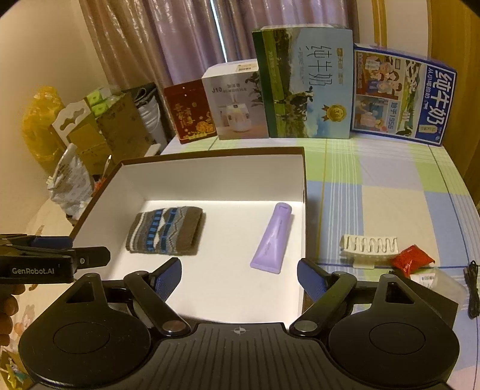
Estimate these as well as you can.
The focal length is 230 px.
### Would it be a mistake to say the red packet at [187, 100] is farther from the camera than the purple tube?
No

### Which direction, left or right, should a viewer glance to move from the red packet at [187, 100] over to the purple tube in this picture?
Right

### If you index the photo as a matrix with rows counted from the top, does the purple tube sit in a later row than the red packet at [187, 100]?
Yes

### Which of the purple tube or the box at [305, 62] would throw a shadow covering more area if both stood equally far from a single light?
The box

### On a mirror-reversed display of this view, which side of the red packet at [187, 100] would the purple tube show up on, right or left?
Left

